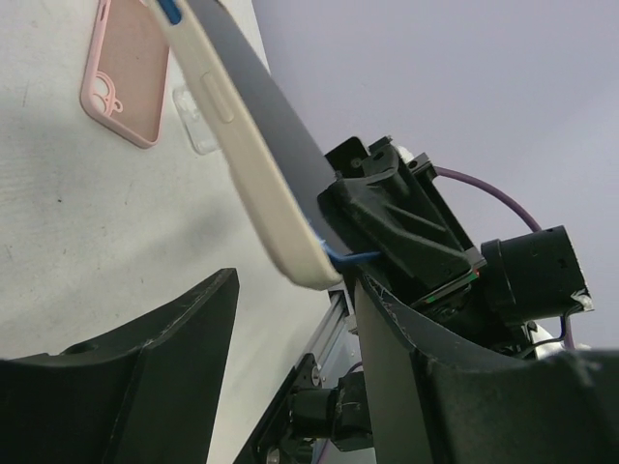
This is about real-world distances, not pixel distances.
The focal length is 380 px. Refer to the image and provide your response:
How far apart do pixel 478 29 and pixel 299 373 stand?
23.37 inches

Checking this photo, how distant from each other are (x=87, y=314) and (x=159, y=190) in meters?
0.14

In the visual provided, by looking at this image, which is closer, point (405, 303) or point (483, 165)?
point (405, 303)

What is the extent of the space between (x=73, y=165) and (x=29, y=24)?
10.3cm

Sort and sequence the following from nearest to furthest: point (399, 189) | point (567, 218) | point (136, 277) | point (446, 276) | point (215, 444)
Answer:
point (446, 276), point (399, 189), point (136, 277), point (215, 444), point (567, 218)

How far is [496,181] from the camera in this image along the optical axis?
0.64m

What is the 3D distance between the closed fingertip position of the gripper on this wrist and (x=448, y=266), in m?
0.07

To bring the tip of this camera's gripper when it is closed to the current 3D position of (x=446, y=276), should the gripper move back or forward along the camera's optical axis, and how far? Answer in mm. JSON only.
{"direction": "forward", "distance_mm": 28}

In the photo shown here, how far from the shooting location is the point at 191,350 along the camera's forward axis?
0.10m

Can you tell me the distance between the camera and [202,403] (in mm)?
107

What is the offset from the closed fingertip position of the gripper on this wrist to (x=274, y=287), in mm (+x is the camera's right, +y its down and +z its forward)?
(-42, 56, 393)

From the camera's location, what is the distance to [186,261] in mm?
385

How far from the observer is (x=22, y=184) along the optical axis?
0.819 feet

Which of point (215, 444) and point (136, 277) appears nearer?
point (136, 277)

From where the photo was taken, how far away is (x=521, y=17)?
0.56 m

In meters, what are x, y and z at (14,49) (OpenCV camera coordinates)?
(-0.202, -0.129, 0.259)

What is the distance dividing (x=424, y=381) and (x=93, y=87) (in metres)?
0.34

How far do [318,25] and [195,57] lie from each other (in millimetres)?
628

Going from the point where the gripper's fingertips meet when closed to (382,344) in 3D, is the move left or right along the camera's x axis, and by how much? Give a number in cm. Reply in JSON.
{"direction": "right", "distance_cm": 2.4}

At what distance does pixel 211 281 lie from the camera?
129 mm

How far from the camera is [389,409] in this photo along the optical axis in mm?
87

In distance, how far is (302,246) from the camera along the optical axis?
0.349 ft

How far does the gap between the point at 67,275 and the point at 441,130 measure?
0.59 meters

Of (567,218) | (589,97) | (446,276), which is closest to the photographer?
(446,276)

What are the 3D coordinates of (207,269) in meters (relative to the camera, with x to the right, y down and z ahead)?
(-0.109, 0.036, 0.414)

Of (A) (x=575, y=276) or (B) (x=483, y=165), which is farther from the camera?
(B) (x=483, y=165)

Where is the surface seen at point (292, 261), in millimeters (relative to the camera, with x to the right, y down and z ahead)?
(-4, 7, 108)
